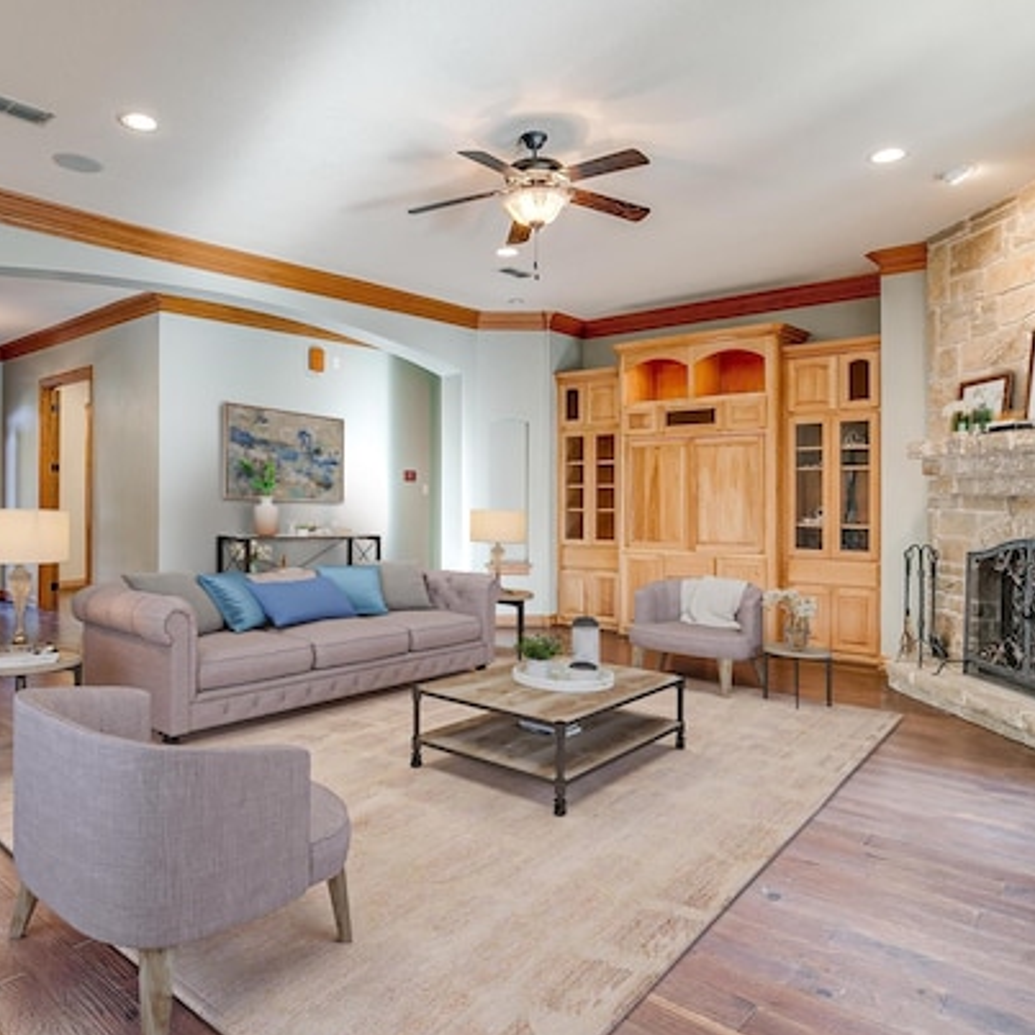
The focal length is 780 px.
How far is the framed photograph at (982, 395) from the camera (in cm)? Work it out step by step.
Edge pixels: (957, 395), (1012, 395)
Real size ≈ 33.5 cm
Size in pixels = 1012 − 957 = 55 px
Depth = focal length × real size / size in pixels = 780 × 33.5 / 55 = 475.1 cm
